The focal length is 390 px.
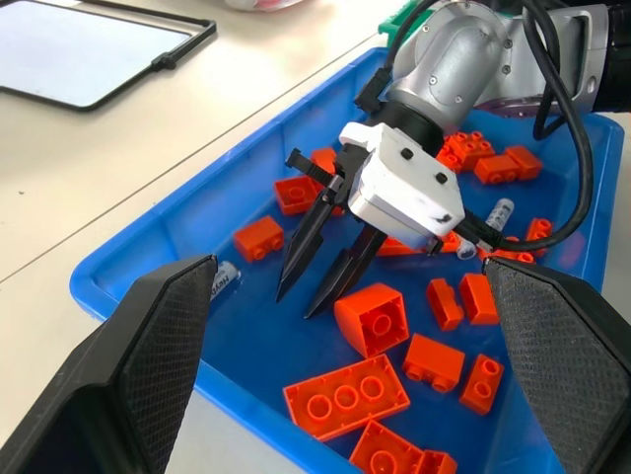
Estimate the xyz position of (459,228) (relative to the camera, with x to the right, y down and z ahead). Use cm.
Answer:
(7.2, -0.6, 19.1)

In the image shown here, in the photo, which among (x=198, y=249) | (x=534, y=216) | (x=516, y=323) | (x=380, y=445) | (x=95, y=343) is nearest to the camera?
(x=95, y=343)

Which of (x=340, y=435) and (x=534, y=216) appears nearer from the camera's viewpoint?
(x=340, y=435)

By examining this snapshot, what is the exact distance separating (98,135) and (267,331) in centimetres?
25.0

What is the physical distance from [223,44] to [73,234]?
0.325 m

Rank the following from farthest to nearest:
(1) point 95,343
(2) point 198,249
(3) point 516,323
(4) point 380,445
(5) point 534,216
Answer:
(5) point 534,216 → (2) point 198,249 → (4) point 380,445 → (3) point 516,323 → (1) point 95,343

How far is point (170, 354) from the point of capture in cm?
7.3

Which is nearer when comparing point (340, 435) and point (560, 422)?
point (560, 422)

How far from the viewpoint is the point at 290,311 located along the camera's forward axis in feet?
0.779

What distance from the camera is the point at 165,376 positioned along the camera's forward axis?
0.071m

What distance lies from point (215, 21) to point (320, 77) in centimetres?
19.9

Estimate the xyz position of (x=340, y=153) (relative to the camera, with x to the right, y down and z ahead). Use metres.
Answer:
(0.014, -0.047, 0.210)

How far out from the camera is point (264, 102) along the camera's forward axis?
40.0cm

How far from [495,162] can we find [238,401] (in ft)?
0.921

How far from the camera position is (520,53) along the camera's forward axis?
8.14 inches

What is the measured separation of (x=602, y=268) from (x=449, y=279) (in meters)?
0.085

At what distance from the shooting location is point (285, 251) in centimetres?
26.9

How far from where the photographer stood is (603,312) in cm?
6.8

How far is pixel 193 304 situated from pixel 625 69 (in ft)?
0.792

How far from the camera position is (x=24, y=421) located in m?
0.054

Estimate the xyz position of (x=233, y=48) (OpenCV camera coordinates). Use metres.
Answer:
(-0.100, -0.238, 0.477)

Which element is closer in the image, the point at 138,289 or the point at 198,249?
the point at 138,289

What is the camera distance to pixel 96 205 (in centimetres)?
28.7
